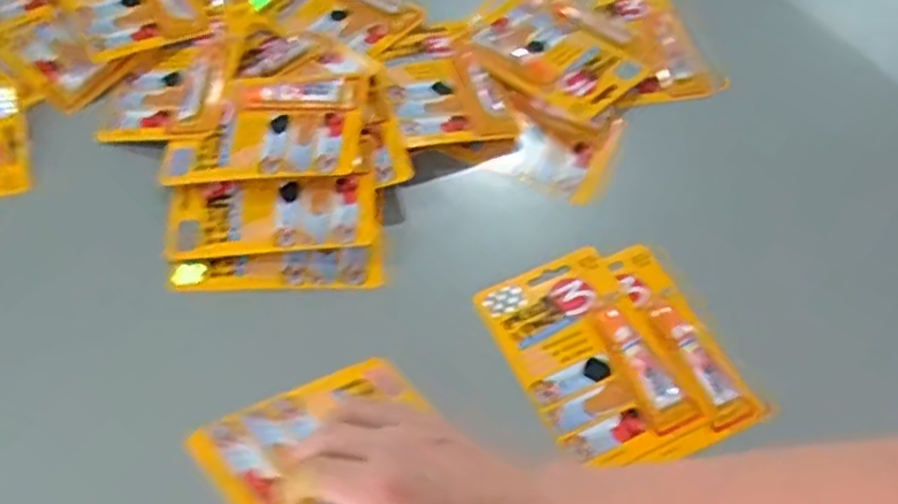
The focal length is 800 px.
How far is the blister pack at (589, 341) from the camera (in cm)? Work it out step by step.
Edge pixels: (527, 270), (647, 454)
Actual span ≈ 16.4 cm
Span in the image = √((647 - 527)² + (454 - 270)²) = 220 px
Distance = focal length · actual span / span in the image = 800 · 16.4 / 220 = 59.6 cm
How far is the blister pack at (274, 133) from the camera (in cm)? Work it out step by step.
Edge pixels: (167, 144), (360, 132)
Actual span ≈ 16.2 cm
Span in the image = √((360 - 167)² + (144 - 132)²) = 193 px
Distance = focal length · actual span / span in the image = 800 · 16.2 / 193 = 67.2 cm
